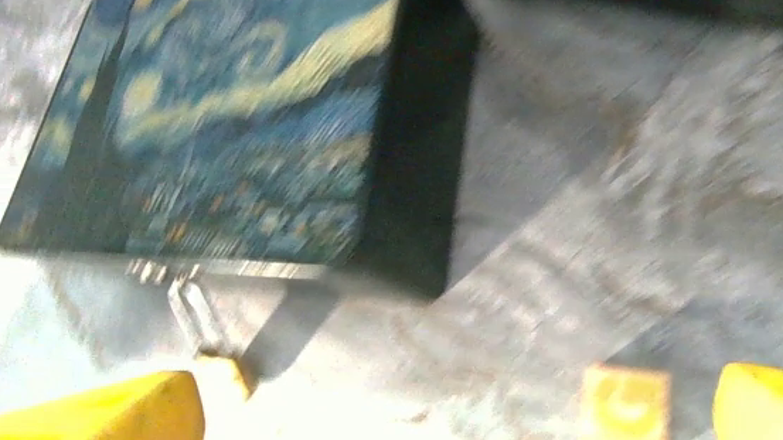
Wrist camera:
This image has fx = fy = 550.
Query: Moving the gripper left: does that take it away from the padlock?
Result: no
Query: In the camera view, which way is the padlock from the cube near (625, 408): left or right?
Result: left
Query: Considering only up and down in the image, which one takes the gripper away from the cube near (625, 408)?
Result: up
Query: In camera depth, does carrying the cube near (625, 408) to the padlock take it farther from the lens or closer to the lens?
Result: farther
